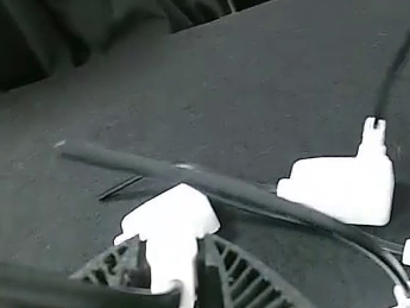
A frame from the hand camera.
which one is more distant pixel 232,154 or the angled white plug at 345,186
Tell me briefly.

The more distant is pixel 232,154.

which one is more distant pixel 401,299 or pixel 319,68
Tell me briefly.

The more distant is pixel 319,68.

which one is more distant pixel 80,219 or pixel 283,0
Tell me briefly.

The more distant is pixel 283,0.

